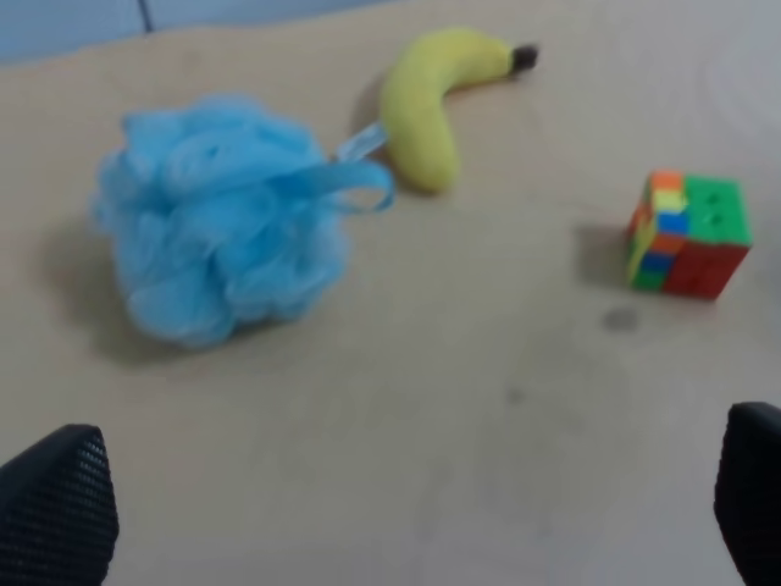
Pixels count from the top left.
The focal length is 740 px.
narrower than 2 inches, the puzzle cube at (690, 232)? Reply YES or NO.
NO

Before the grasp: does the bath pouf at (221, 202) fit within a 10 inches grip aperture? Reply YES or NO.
YES

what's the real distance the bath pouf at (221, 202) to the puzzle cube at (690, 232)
10.5 inches

